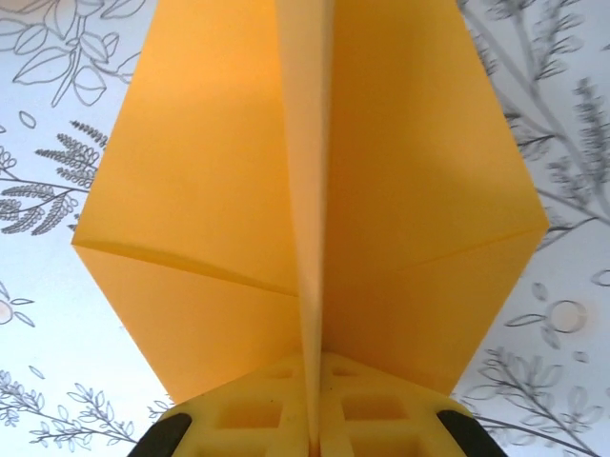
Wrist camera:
Query: Is the point located at (210, 190) less than 14 centimetres out from the lens? Write 1 for yes and 0 for no.
Result: 1
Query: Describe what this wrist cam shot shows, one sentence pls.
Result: A yellow gripper is at a piece of folded orange-yellow paper with a raised central ridge, over a white surface printed with black line drawings of leaves and branches.
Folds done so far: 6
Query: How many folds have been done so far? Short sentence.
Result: 6 folds have been done so far.
Query: Do you think the spot at (10, 204) or the spot at (190, 129) is closer to the camera?
Result: The spot at (190, 129).
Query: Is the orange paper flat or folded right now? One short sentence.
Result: It's folded, with a ridge standing up along the middle.
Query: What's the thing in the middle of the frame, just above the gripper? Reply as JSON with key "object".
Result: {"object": "folded orange paper"}
